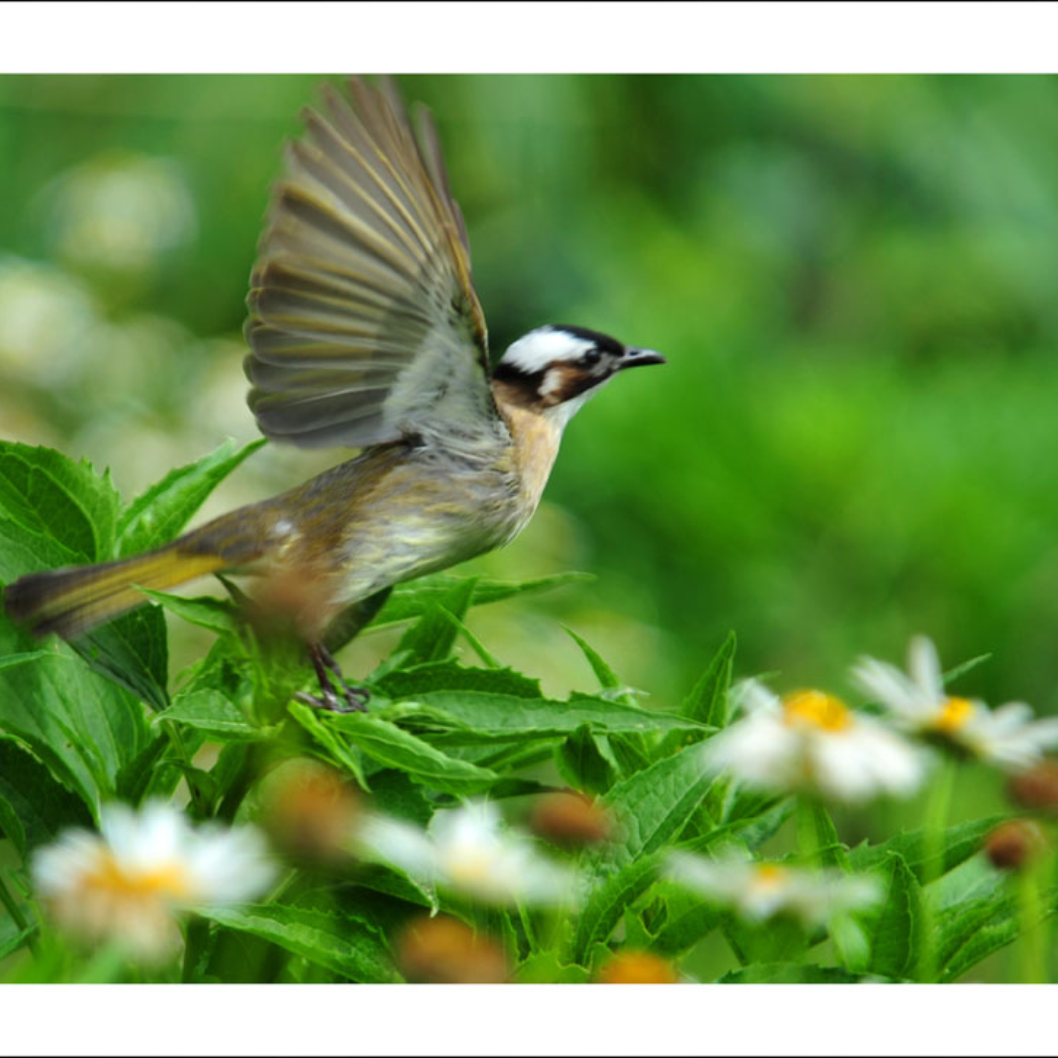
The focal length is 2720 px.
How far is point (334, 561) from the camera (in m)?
0.793
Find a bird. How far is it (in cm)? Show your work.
Location: (364, 390)
Edge pixels: (298, 696), (434, 126)
Size in pixels = sqrt((434 - 298)^2 + (696 - 126)^2) = 586 px
Physical size: about 16.5 cm
Depth = focal length * physical size / size in pixels = 2720 * 16.5 / 586 = 76.6 cm
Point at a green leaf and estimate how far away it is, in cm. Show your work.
Location: (507, 704)
Edge pixels: (375, 686), (686, 721)
Size in pixels = sqrt((686 - 375)^2 + (721 - 686)^2) = 313 px
Physical size: about 7.8 cm
Depth = focal length * physical size / size in pixels = 2720 * 7.8 / 313 = 67.8 cm
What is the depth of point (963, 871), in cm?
72.1
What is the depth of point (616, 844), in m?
0.691
